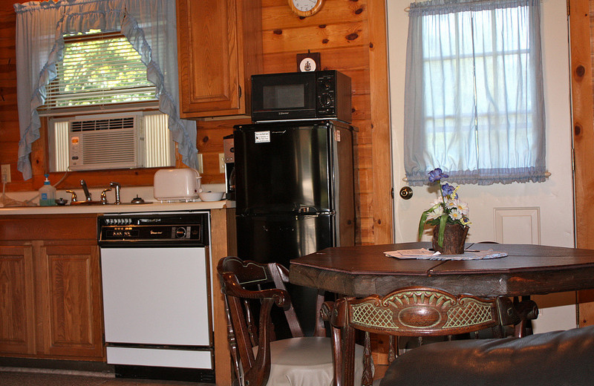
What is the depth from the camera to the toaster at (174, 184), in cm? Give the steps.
Opposite edges: (153, 184), (200, 184)
Real size across the line of sight ~ 29.2 cm
Size in pixels = 200 - 153 = 47 px
Focal length ~ 590 px
Depth = focal length * real size / size in pixels = 590 * 29.2 / 47 = 366.6 cm
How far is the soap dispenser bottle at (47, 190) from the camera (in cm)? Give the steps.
Opposite edges: (47, 173), (47, 205)
Real size across the line of sight ~ 21.6 cm
Size in pixels = 205 - 173 = 32 px
Depth = focal length * real size / size in pixels = 590 * 21.6 / 32 = 398.2 cm
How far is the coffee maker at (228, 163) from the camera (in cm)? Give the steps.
Opposite edges: (228, 135), (231, 200)
Real size across the line of sight ~ 38.6 cm
Size in pixels = sqrt((231 - 228)**2 + (200 - 135)**2) = 65 px
Depth = focal length * real size / size in pixels = 590 * 38.6 / 65 = 350.4 cm
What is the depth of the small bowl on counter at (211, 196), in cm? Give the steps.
Opposite edges: (198, 195), (224, 195)
Real size across the line of sight ~ 15.4 cm
Size in pixels = 224 - 198 = 26 px
Depth = focal length * real size / size in pixels = 590 * 15.4 / 26 = 349.5 cm
